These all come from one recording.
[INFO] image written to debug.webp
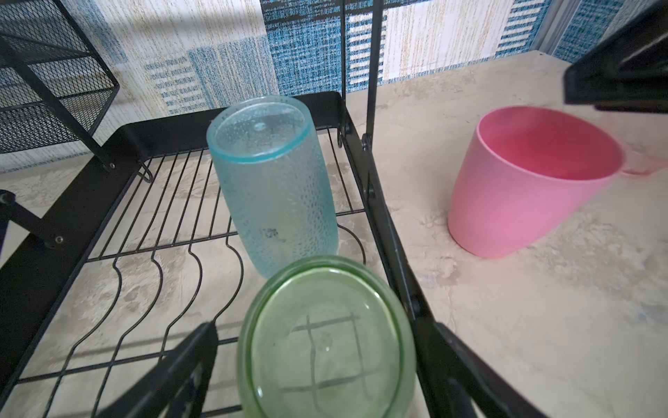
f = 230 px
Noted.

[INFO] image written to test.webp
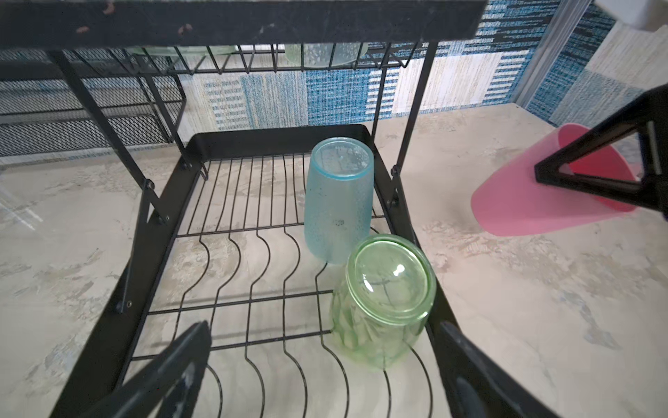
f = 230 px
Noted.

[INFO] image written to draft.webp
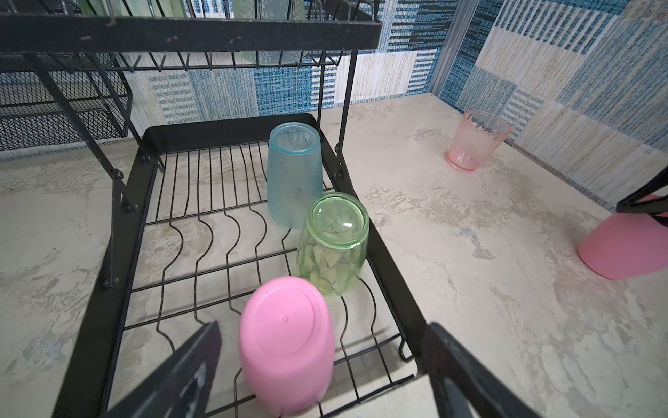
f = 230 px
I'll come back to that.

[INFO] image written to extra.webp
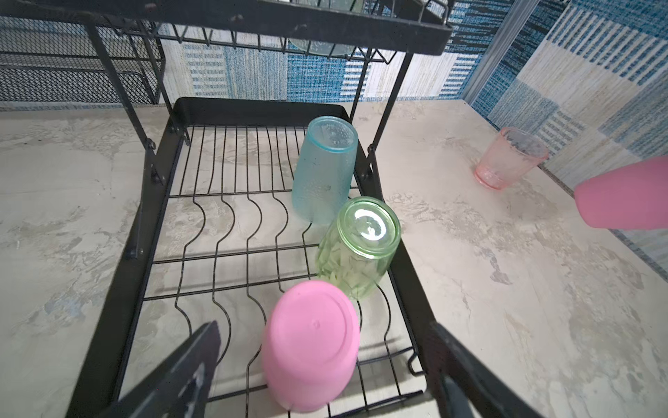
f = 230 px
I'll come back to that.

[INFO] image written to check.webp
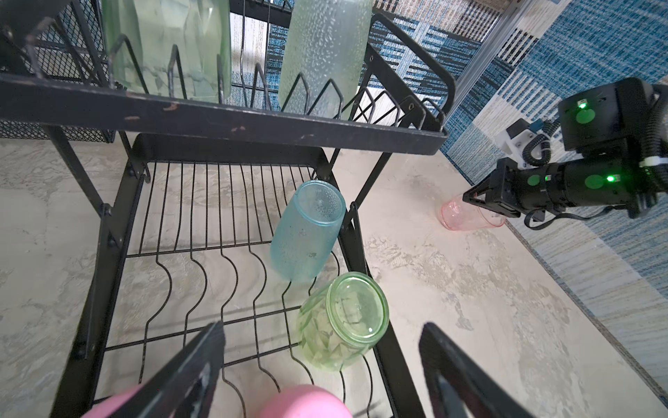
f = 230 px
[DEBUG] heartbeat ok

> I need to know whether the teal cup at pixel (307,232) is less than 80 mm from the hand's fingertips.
no
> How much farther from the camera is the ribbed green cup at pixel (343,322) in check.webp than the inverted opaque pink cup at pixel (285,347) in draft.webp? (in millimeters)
68 mm
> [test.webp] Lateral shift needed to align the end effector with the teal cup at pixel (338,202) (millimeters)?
right by 18 mm
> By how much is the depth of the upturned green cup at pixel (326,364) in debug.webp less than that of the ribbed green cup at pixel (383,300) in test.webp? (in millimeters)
77 mm
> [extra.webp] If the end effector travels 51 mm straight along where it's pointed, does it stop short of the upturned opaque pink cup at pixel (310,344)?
no
